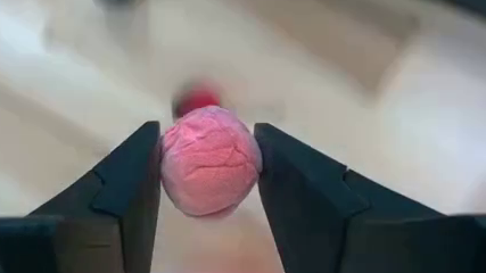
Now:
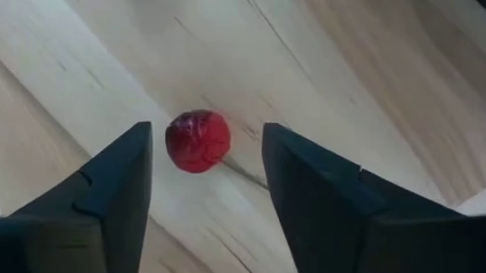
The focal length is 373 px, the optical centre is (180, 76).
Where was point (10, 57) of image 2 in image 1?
[41, 107]
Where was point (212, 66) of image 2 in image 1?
[180, 64]
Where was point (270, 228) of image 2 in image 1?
hidden
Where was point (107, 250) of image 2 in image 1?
on the gripper
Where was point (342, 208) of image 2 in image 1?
on the gripper
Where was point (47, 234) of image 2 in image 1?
on the gripper
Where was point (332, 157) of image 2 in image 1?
on the gripper
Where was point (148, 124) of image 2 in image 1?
on the gripper
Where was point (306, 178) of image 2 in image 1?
on the gripper
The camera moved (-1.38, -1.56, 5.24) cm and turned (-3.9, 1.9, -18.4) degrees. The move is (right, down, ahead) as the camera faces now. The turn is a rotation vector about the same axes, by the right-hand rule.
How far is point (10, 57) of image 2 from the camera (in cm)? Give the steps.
In image 1: (41, 107)
Lens distortion: small
With the camera's turn undone = (41, 107) rotated by (3.9, -1.9, 18.4) degrees = (28, 34)
Parallax in y = 34 - 57 = -23 px
Pixels from centre = 34 - 76 = -42 px
Depth = (focal length * move down - pixels from centre * move ahead) / parallax = (373 * (-1.56) - (-42) * 5.24) / (-23) = (-581.88 - (-220.08)) / (-23) = -361.8 / (-23) = 15.7 cm
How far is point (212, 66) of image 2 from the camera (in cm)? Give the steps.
In image 1: (180, 64)
Lens distortion: small
With the camera's turn undone = (180, 64) rotated by (3.9, -1.9, 18.4) degrees = (176, 38)
Parallax in x = 176 - 212 = -36 px
Pixels from centre = 176 - 180 = -4 px
Depth = (focal length * move right - pixels from centre * move ahead) / parallax = (373 * (-1.38) - (-4) * 5.24) / (-36) = (-514.74 - (-20.96)) / (-36) = -493.78 / (-36) = 13.7 cm
